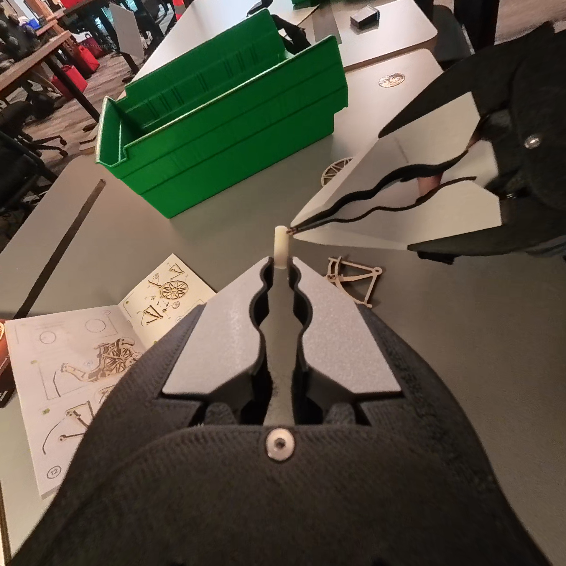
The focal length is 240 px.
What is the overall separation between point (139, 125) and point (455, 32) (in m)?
1.006

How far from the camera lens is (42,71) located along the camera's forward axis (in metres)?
3.753

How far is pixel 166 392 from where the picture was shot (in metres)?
0.064

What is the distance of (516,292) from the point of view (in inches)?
6.92

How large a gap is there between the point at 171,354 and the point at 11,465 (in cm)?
29.9

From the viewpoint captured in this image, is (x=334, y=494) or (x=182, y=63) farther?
(x=182, y=63)

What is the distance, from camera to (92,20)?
13.496ft

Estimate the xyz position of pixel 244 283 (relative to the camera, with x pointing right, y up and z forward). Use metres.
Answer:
(-0.018, 0.000, 0.108)

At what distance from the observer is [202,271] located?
0.896 feet

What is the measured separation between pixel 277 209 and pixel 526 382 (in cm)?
26.2

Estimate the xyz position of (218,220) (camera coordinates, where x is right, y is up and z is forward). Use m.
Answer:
(-0.084, 0.081, 0.308)

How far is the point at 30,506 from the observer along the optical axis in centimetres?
19.6

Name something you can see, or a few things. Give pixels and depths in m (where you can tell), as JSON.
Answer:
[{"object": "wooden wheel", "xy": [335, 172]}, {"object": "dark box", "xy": [3, 367], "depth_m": 0.257}, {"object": "short cream-white cylinder", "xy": [281, 245], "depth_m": 0.152}, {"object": "open instruction booklet", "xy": [92, 352], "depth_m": 0.218}, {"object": "grey table", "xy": [214, 239], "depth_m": 0.294}]

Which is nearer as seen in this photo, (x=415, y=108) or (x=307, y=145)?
(x=415, y=108)

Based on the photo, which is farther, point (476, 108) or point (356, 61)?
point (356, 61)

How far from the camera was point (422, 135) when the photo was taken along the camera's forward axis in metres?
0.115

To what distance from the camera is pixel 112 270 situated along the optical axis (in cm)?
31.9

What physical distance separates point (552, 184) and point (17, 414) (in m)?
0.452
